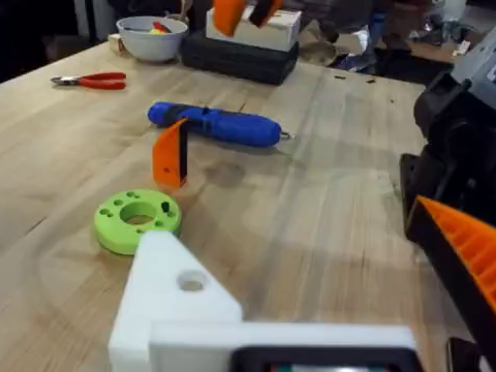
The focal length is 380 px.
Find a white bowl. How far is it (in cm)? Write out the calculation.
Pixel: (151, 47)
Endpoints: (122, 39), (181, 39)
Size in the image = 181 - 122 = 59 px
True size ≈ 12.4 cm
Depth = focal length · true size / size in the image = 380 · 12.4 / 59 = 79.9 cm
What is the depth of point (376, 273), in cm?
38.4
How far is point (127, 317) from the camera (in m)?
0.118
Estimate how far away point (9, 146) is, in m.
0.515
